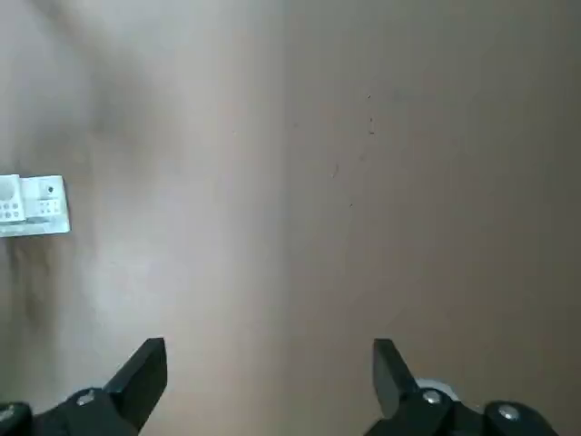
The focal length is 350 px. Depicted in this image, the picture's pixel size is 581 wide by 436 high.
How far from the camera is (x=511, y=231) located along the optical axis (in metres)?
0.572

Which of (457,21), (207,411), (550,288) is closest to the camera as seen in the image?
(457,21)

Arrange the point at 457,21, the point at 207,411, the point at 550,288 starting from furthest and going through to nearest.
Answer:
1. the point at 207,411
2. the point at 550,288
3. the point at 457,21

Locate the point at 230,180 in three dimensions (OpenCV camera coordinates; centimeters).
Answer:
(-10.4, -6.6, 59.5)

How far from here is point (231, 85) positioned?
1.895 ft

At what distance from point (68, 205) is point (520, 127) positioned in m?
0.772

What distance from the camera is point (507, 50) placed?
1.779ft

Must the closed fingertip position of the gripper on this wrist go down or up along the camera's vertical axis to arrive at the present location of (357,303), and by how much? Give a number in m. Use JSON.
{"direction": "down", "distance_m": 0.090}

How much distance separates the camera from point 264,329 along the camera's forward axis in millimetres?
619

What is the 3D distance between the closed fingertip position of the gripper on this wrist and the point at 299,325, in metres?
0.477

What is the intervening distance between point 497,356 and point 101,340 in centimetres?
70.5

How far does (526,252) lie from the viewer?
57.4 cm

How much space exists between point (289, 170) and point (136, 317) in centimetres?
38.3

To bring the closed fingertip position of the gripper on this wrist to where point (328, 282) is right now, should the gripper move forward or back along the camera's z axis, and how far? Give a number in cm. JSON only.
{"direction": "forward", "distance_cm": 44.6}

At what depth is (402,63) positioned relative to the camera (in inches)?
21.85

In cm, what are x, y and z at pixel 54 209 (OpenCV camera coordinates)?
(-41.7, -1.8, 61.2)

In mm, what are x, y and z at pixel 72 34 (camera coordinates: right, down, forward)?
(-370, -311, 587)

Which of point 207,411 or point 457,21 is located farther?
point 207,411

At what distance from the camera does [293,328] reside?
615 millimetres

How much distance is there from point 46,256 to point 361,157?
58.9 centimetres

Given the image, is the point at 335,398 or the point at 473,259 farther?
the point at 335,398

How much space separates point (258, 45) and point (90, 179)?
14.51 inches

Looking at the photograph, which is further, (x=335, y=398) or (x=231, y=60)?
(x=335, y=398)

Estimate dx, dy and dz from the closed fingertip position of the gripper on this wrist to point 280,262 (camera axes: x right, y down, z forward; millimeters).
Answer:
(-11, 20, 449)

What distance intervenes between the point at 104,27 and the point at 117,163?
224mm

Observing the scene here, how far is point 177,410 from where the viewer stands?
65.0cm

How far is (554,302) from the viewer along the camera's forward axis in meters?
0.579
